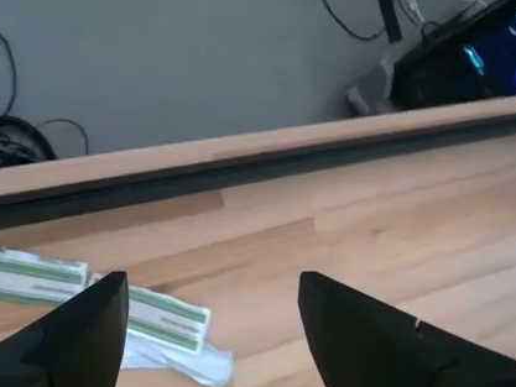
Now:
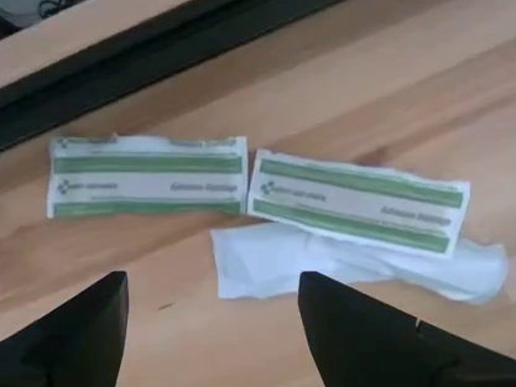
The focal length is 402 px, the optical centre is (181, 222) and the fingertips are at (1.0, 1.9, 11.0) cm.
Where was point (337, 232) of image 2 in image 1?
[134, 330]
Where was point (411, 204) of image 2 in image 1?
[177, 317]
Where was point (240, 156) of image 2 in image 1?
[81, 274]
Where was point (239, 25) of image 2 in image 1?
[94, 202]
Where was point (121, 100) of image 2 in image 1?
[12, 228]
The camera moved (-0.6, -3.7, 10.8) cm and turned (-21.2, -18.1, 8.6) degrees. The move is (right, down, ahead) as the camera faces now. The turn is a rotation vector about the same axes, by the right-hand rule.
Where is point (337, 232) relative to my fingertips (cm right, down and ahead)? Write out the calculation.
Same point in image 1: (134, 330)
Lens distortion: small
With the camera's turn undone = (134, 330) rotated by (21.2, 18.1, -8.6) degrees = (268, 174)
Disparity in x = 268 - 337 = -69 px
Pixels from centre = 268 - 181 = 87 px
Depth = (focal length * move right - pixels from centre * move ahead) / disparity = (402 * (-0.6) - 87 * 10.8) / (-69) = (-241.2 - 939.6) / (-69) = -1180.8 / (-69) = 17.1 cm
Right of the camera = (x - centre x) * depth / focal length = (337 - 181) * 17.1 / 402 = 6.6 cm
Down from the camera = (y - centre y) * depth / focal length = (232 - 222) * 17.1 / 402 = 0.4 cm
From the fingertips = (right, down, depth) - fingertips = (6.6, 0.4, 17.1) - (1.0, 1.9, 11.0) = (5.6, -1.5, 6.1) cm
Between the fingers? no
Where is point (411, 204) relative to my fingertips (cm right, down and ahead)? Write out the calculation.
Same point in image 1: (177, 317)
Lens distortion: small
With the camera's turn undone = (177, 317) rotated by (21.2, 18.1, -8.6) degrees = (311, 156)
Disparity in x = 311 - 411 = -100 px
Pixels from centre = 311 - 181 = 130 px
Depth = (focal length * move right - pixels from centre * move ahead) / disparity = (402 * (-0.6) - 130 * 10.8) / (-100) = (-241.2 - 1404) / (-100) = -1645.2 / (-100) = 16.5 cm
Right of the camera = (x - centre x) * depth / focal length = (411 - 181) * 16.5 / 402 = 9.4 cm
Down from the camera = (y - centre y) * depth / focal length = (204 - 222) * 16.5 / 402 = -0.7 cm
From the fingertips = (right, down, depth) - fingertips = (9.4, -0.7, 16.5) - (1.0, 1.9, 11.0) = (8.4, -2.6, 5.5) cm
Between the fingers? no
